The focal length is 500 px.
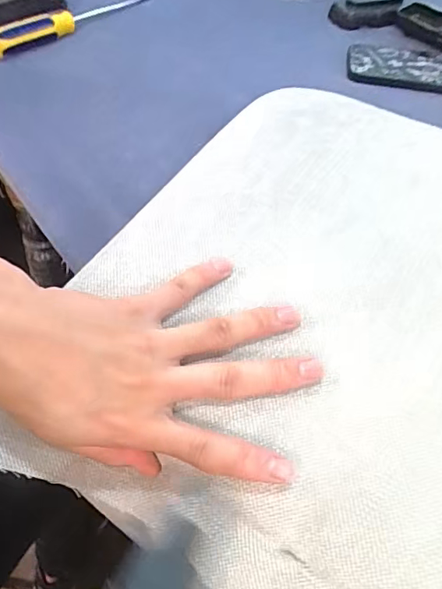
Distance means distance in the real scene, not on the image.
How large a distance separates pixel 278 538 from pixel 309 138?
31.1 centimetres

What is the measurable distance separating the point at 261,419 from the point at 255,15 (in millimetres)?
625

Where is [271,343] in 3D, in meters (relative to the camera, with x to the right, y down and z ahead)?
(0.030, 0.031, 0.302)

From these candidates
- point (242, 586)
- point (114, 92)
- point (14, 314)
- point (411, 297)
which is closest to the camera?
point (14, 314)

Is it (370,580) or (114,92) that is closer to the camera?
(370,580)

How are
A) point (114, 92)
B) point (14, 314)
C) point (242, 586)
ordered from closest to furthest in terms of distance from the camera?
1. point (14, 314)
2. point (242, 586)
3. point (114, 92)

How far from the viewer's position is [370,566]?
237mm

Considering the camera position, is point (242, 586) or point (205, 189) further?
point (205, 189)

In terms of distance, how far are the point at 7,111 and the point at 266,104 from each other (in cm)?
28.9

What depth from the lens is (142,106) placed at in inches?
22.12

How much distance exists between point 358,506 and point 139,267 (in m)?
0.19

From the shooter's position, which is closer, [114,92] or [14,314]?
[14,314]

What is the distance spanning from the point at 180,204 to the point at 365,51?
1.383 feet

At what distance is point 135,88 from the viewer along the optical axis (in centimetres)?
59.0

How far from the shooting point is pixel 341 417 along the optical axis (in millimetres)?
275

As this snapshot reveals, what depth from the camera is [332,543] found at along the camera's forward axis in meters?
0.25

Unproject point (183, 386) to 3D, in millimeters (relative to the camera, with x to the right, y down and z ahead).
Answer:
(-21, 52, 268)

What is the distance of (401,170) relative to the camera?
40.8cm

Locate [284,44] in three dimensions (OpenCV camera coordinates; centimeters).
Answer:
(7.6, -30.6, 66.9)

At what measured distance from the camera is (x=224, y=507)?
262 millimetres

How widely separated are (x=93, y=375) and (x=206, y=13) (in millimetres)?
640

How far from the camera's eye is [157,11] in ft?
2.40

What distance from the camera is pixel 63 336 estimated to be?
9.56 inches
